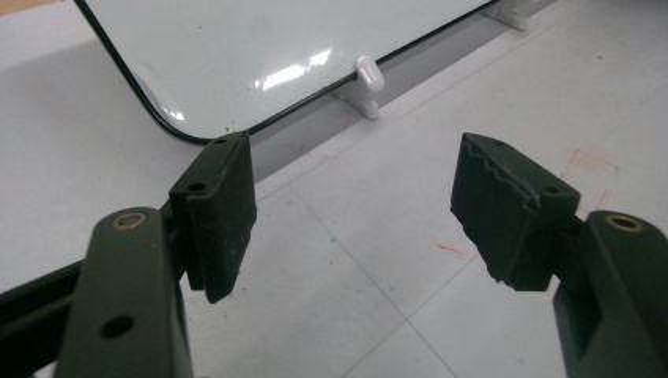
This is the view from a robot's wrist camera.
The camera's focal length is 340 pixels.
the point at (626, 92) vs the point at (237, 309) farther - The point at (626, 92).
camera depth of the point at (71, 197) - 18.2 cm.
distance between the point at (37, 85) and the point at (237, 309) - 22.6 cm.
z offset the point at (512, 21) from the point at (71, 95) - 4.7 cm.
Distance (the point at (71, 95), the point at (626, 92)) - 38.2 cm.
